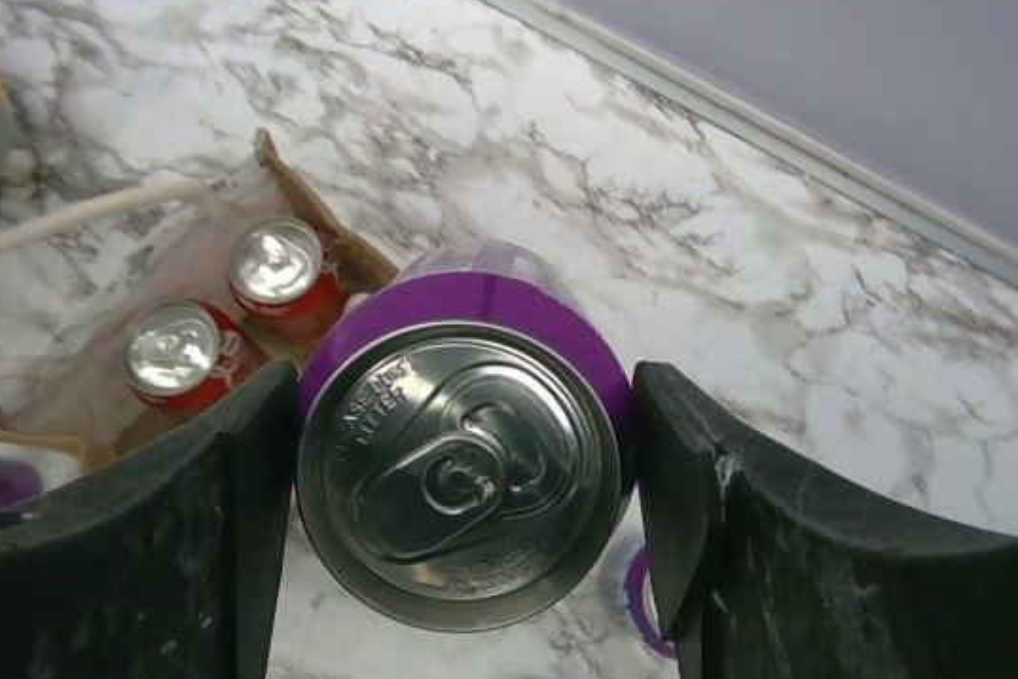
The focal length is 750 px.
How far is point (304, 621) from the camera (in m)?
0.473
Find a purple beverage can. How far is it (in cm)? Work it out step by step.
Location: (467, 463)
Endpoints: (318, 554), (605, 343)
Size in the image = √((605 − 318)² + (554 − 343)²) = 356 px
Real size ≈ 6.1 cm
Depth = focal length × real size / size in the image = 750 × 6.1 / 356 = 12.9 cm
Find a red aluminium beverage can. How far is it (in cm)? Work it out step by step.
Location: (188, 353)
Endpoints: (134, 392), (231, 319)
Size in the image = √((231 − 134)² + (392 − 319)²) = 121 px
Real size ≈ 6.3 cm
Depth = focal length × real size / size in the image = 750 × 6.3 / 121 = 39.0 cm
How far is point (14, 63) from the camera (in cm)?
59.6
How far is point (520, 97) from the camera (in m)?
0.605
